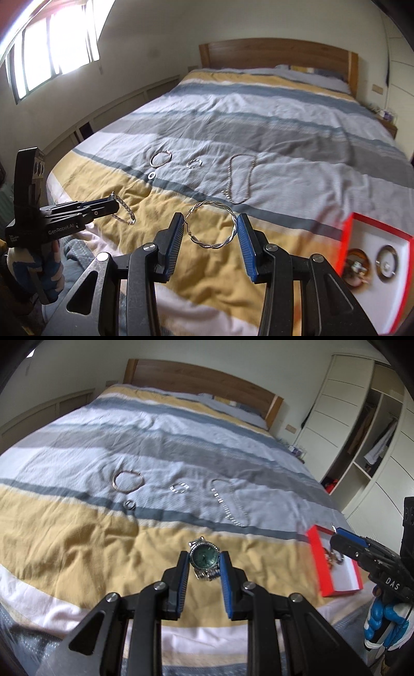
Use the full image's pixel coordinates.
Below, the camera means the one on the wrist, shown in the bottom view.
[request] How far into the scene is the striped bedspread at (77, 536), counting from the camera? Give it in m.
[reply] ~0.181 meters.
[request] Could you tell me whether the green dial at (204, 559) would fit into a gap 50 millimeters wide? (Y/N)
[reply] Y.
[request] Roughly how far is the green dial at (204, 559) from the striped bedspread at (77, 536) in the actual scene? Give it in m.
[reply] ~0.200 meters.
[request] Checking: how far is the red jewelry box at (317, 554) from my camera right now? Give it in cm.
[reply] ~32.2 centimeters.
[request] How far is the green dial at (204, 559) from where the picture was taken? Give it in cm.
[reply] ~12.0 centimeters.
